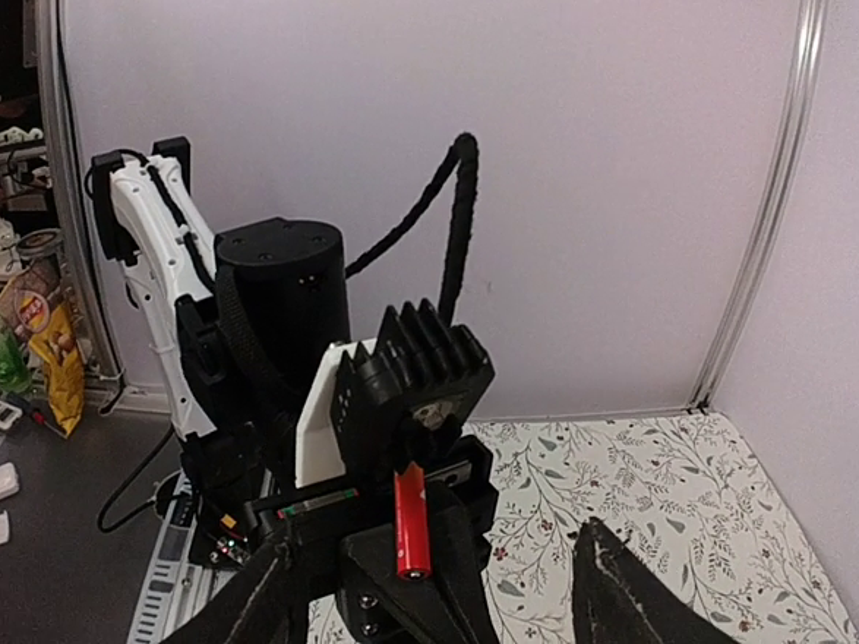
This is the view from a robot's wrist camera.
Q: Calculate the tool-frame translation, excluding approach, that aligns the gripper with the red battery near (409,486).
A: Left by 9 mm, down by 38 mm.
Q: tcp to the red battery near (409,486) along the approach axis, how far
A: Around 51 mm.
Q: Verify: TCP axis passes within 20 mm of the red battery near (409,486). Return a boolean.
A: False
